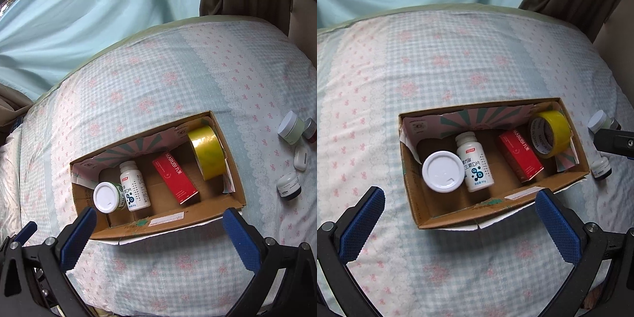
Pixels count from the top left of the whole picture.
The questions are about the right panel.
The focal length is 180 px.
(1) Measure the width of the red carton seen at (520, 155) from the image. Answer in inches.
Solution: 2.2 inches.
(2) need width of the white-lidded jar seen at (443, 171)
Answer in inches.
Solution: 2.7 inches.
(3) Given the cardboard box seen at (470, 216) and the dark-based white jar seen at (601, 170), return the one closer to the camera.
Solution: The cardboard box.
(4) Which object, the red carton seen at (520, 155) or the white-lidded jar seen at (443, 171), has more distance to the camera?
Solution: The red carton.
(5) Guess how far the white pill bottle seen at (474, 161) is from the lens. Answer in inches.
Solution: 12.1 inches.
